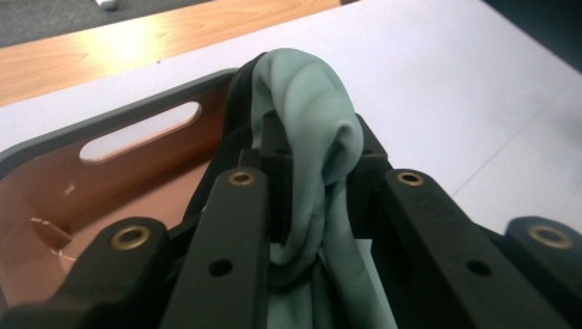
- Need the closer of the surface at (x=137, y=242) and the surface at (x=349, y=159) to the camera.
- The surface at (x=137, y=242).
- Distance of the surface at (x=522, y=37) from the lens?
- 55.6 centimeters.
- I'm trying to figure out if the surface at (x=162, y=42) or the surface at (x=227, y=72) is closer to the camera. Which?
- The surface at (x=227, y=72).
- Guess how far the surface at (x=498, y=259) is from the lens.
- 5.6 centimeters.
